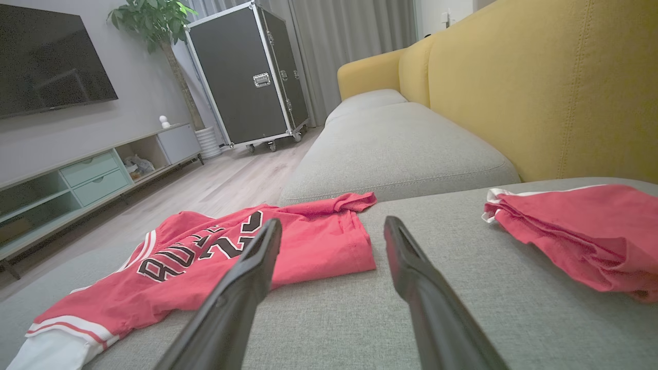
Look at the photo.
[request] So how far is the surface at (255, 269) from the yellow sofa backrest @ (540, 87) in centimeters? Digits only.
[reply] 61.2
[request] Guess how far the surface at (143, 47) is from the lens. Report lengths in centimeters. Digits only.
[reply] 267.6
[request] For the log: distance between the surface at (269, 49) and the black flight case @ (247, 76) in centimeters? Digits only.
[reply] 32.1
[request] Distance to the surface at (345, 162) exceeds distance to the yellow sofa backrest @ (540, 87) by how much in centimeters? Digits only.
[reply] 20.3
